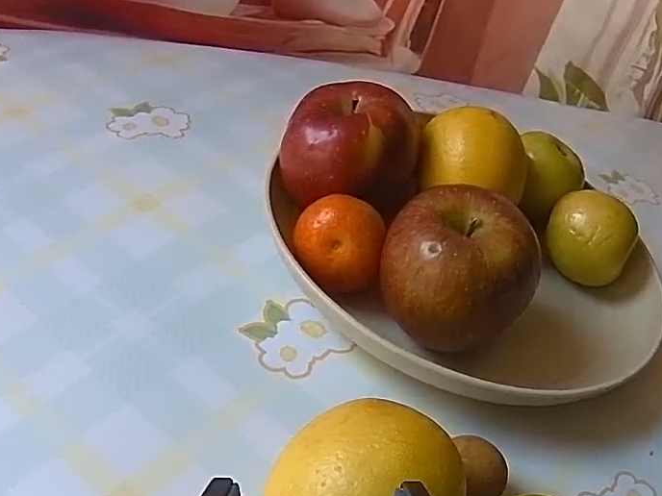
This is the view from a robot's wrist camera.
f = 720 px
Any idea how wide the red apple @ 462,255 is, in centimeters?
6.5 centimeters

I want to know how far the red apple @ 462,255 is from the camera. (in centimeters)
25.6 centimeters

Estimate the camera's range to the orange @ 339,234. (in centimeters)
28.3 centimeters

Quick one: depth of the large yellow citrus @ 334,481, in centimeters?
18.8 centimeters

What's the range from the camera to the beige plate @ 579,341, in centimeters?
31.8 centimeters

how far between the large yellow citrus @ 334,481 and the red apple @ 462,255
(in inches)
4.2 inches

